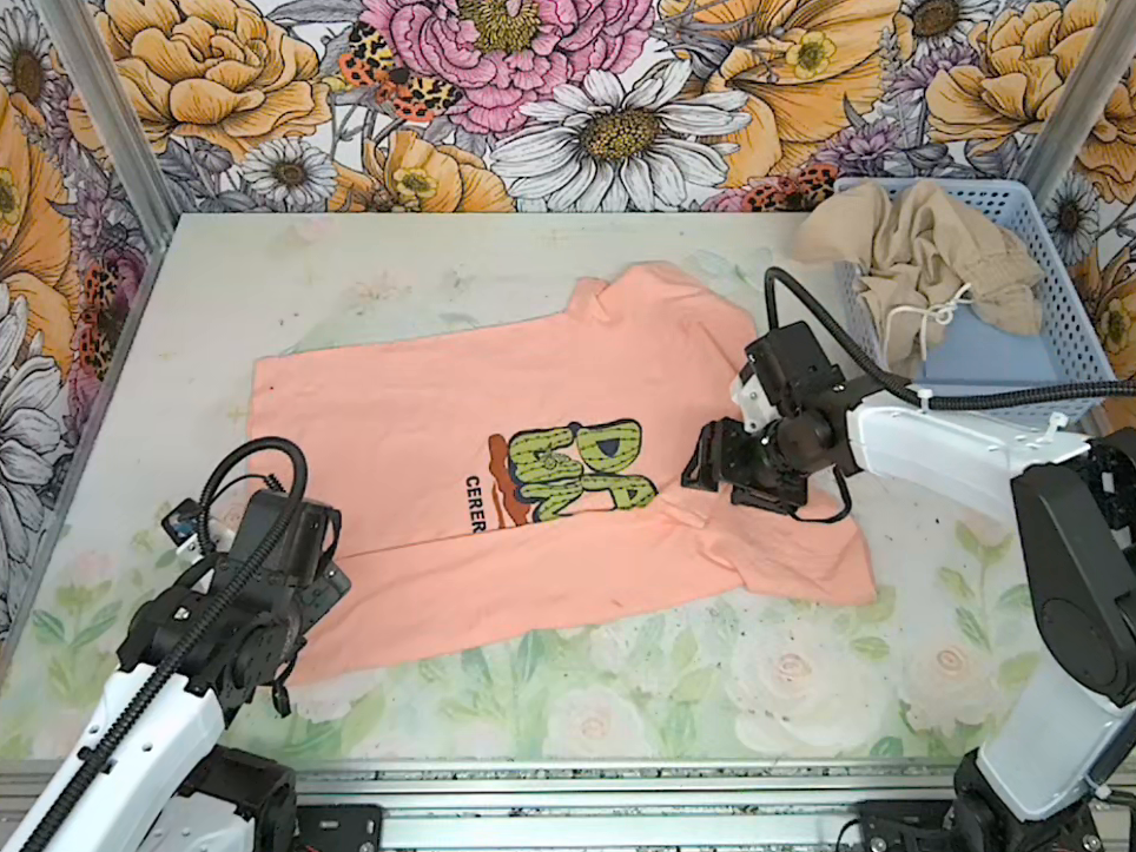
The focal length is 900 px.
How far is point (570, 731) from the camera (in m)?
0.82
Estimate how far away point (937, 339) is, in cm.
105.7
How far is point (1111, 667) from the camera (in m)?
0.48
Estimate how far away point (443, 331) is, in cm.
110.6
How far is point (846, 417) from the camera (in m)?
0.69
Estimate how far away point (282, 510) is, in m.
0.64
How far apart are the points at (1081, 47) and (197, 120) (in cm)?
110.1
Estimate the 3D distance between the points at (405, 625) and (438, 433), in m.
0.23
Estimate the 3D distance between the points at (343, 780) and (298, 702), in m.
0.08
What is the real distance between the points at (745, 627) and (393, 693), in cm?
34.6
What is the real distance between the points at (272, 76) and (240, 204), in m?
0.23
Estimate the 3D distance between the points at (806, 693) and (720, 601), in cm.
11.3
